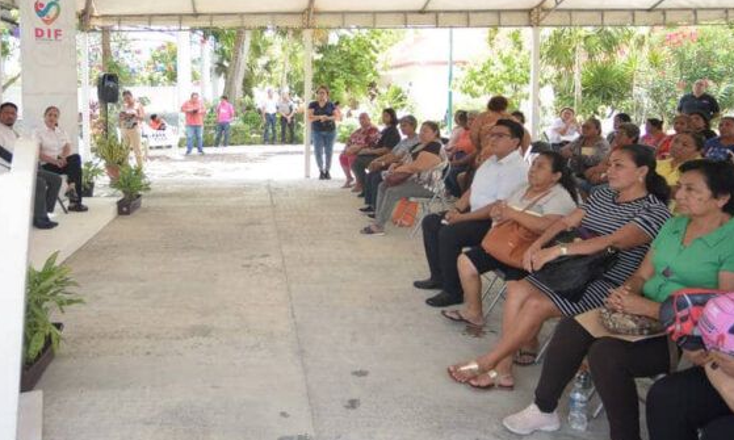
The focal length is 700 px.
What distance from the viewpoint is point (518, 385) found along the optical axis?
11.0 ft

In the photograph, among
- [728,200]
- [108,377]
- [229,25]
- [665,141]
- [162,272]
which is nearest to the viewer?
[728,200]

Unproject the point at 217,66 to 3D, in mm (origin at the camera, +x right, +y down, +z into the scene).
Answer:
(-5066, -5193, 23009)

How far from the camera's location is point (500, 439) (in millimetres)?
2842

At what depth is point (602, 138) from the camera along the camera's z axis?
25.2ft

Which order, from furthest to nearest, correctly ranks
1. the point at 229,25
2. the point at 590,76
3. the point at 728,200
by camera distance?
the point at 590,76 > the point at 229,25 > the point at 728,200

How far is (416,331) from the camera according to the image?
4032mm

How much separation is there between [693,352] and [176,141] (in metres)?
16.2

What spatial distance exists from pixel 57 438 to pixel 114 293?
2003 millimetres

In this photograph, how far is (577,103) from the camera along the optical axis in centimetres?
2017

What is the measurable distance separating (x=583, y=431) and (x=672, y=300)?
0.84m

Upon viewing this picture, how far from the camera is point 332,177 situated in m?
10.9

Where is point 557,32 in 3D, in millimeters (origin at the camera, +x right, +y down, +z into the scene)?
(4978, -5061, 19709)

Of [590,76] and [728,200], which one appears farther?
[590,76]

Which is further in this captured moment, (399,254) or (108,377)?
(399,254)

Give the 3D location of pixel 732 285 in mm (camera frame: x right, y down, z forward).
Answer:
(1188, 211, 2601)

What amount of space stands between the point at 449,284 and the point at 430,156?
207 cm

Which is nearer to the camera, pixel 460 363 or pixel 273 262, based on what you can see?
pixel 460 363

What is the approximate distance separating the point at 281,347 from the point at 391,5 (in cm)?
760

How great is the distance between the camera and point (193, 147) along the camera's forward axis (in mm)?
15527

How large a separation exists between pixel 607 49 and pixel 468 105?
13.6ft

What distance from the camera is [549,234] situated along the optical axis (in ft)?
11.8

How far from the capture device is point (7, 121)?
6.34 meters
